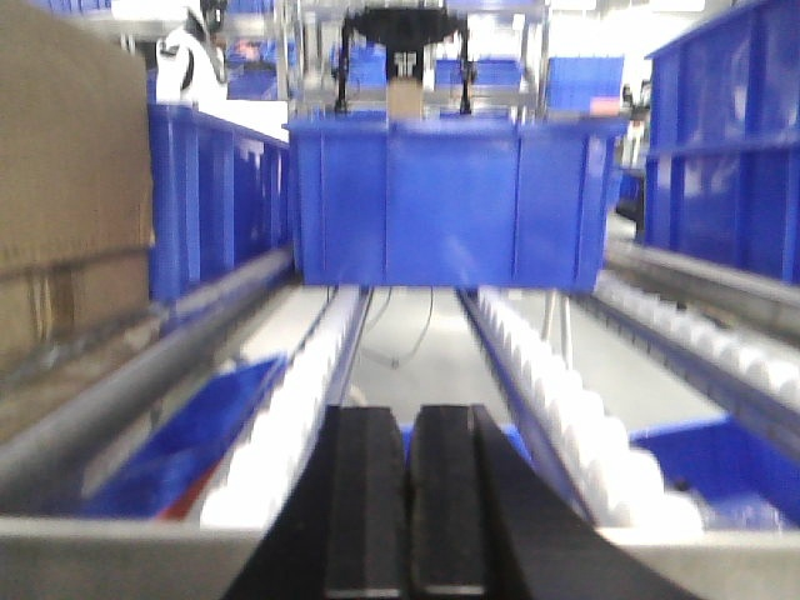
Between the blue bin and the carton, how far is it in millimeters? about 385 mm
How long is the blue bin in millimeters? about 321 mm
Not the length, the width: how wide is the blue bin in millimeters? about 172 mm
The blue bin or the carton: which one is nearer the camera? the carton
